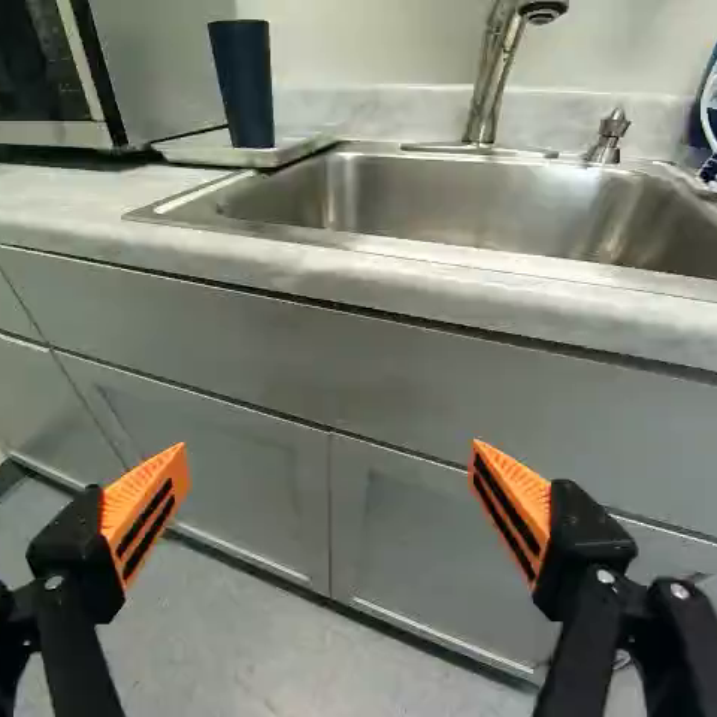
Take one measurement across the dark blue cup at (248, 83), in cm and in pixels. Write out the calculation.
Physical size ≈ 7.5 cm
Opposite edges: (220, 86), (270, 82)
Size in pixels = √((270 - 220)² + (86 - 82)²) = 50 px
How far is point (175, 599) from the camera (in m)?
0.85
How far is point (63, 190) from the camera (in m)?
0.46
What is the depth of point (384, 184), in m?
0.66
